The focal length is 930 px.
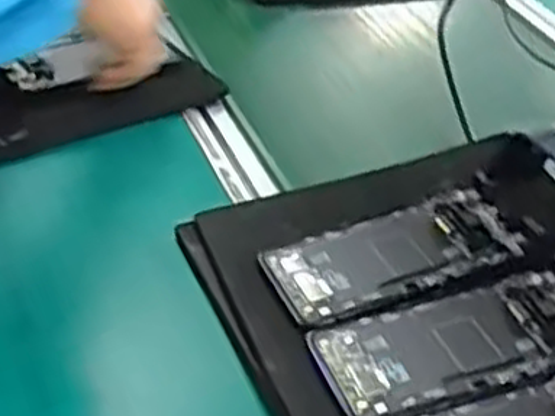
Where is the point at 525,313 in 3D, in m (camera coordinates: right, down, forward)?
(0.144, 0.063, 0.550)

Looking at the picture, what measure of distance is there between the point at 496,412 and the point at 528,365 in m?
0.040

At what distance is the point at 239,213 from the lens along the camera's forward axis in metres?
0.675

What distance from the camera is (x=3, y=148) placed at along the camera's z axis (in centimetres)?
72.3

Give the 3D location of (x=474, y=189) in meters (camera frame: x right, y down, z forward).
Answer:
(0.134, -0.011, 0.650)

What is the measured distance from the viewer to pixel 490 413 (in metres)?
0.490

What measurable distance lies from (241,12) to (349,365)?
0.596 meters

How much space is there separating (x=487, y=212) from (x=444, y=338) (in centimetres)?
12.6

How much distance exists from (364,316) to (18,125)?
1.129 ft

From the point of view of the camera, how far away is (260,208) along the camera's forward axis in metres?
0.677

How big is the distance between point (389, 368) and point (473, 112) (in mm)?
540

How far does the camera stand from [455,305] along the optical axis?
0.565 meters

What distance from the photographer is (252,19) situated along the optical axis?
103.0cm

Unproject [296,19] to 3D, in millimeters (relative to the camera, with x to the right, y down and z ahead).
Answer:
(20, -206, 1060)

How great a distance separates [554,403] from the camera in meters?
0.494

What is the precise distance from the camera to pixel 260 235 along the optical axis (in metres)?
0.649

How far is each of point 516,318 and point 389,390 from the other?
0.096 m

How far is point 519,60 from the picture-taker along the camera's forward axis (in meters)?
0.989
